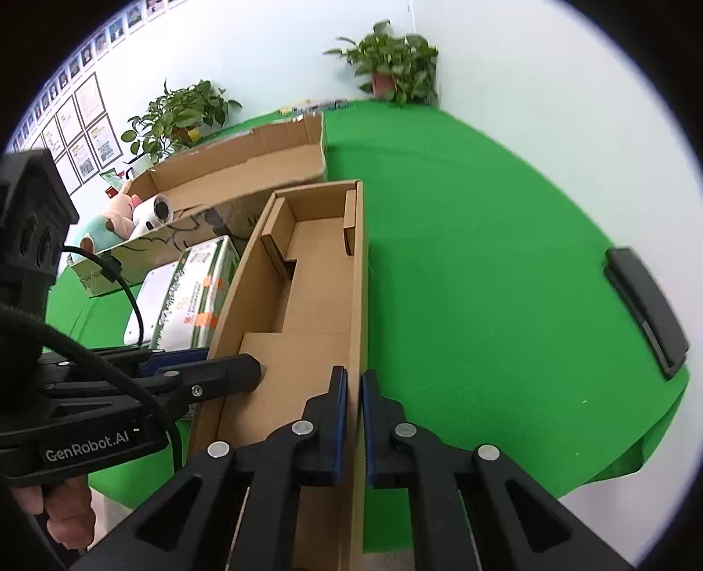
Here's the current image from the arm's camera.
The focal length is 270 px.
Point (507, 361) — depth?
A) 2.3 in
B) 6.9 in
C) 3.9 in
B
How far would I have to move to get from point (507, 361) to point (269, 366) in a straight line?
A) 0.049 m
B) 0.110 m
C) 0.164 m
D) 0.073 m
C
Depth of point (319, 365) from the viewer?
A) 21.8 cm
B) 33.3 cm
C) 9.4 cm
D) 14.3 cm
D
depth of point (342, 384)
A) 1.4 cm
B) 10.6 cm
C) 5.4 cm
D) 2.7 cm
B
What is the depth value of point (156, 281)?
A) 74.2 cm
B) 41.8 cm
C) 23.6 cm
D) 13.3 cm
C
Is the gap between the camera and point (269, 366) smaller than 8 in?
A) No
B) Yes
B
